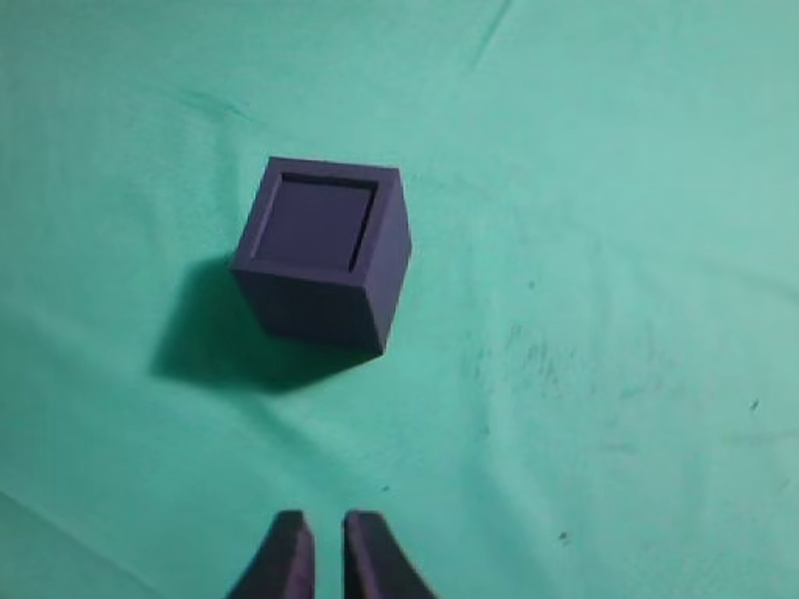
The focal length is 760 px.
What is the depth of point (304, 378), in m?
0.48
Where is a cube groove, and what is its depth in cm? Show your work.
Location: (324, 254)
Opposite edges: (271, 210), (363, 229)
Apparent size = √((363 − 271)² + (229 − 210)²) = 94 px
True size ≈ 5.7 cm
Depth = focal length × true size / apparent size = 760 × 5.7 / 94 = 46.1 cm
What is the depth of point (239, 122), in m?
0.59
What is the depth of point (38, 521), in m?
0.47
